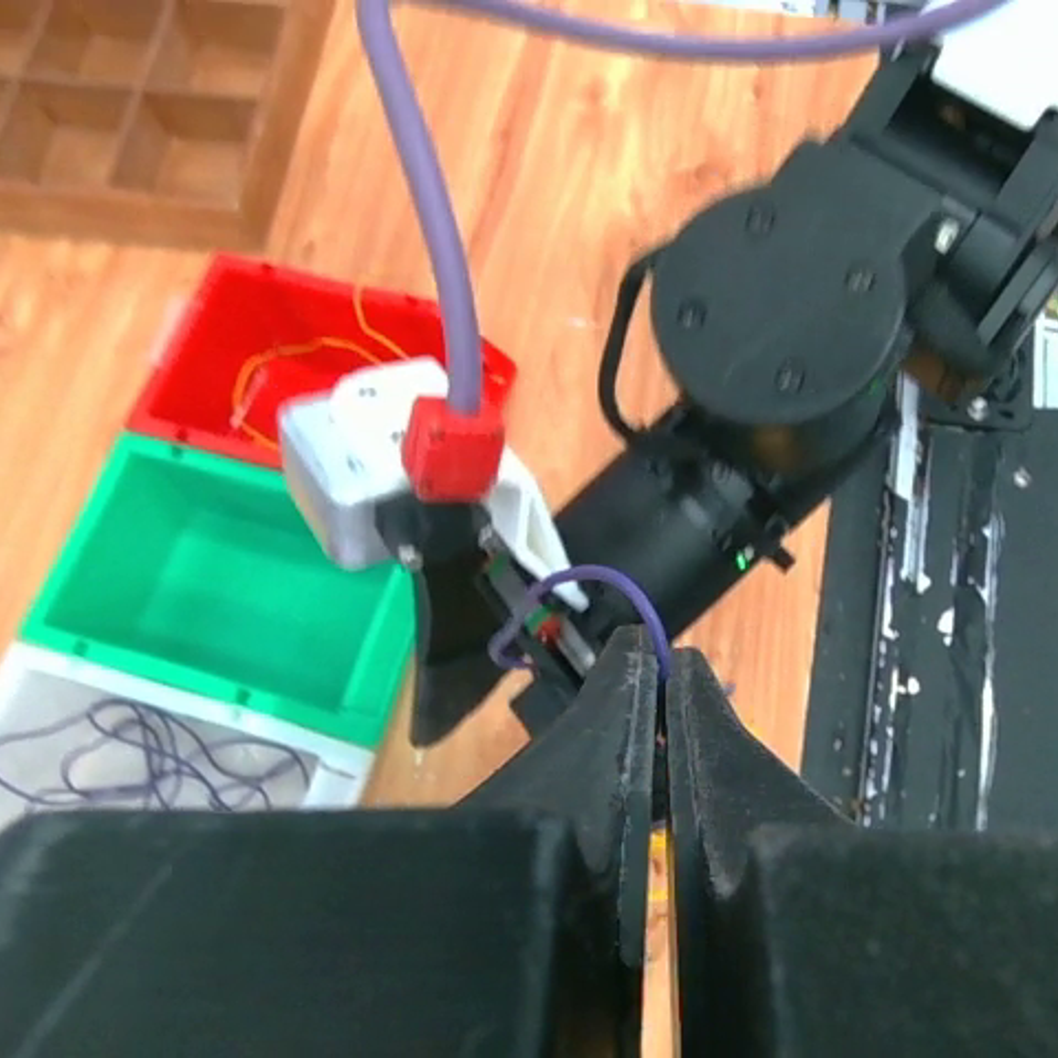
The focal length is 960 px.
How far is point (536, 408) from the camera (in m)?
0.605
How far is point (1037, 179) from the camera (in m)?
0.264
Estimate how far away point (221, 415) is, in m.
0.582
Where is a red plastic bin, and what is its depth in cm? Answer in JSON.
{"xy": [267, 325], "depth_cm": 58.6}
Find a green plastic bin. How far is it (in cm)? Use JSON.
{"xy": [197, 596], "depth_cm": 55.9}
